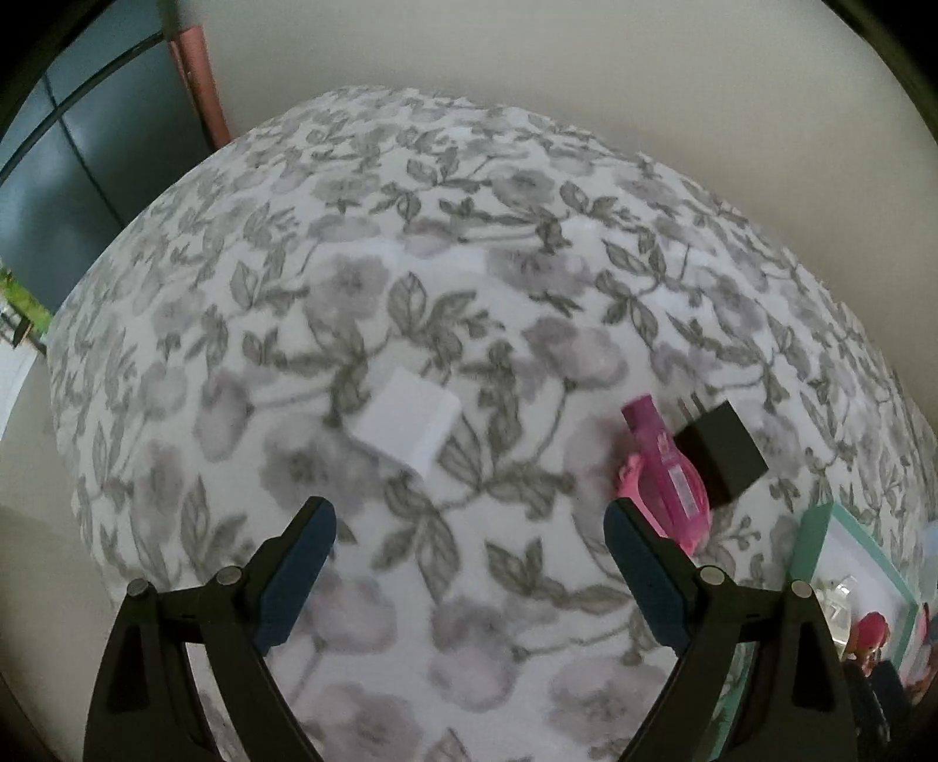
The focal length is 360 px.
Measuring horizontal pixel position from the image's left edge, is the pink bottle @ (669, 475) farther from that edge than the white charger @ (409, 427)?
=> Yes
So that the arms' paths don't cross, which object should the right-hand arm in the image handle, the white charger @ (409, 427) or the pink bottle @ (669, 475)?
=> The pink bottle
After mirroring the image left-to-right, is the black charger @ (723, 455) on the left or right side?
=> Left
